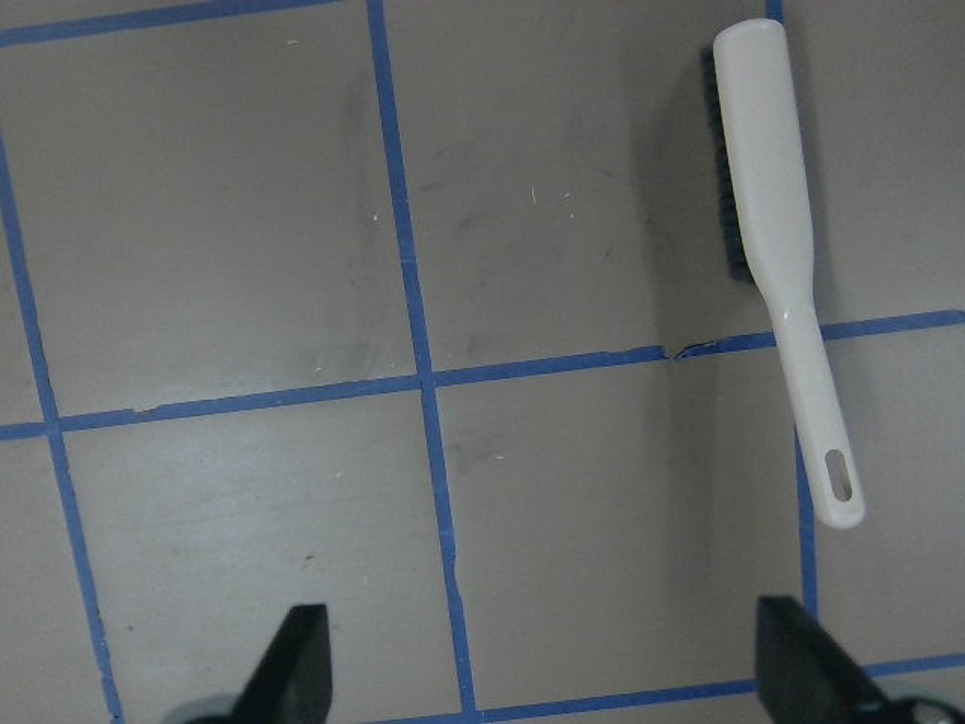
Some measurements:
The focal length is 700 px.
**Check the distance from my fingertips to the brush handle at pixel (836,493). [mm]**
285mm

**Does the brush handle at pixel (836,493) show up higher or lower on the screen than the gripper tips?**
higher

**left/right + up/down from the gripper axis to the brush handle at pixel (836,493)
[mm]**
right by 177mm; down by 36mm

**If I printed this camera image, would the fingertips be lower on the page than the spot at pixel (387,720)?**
no

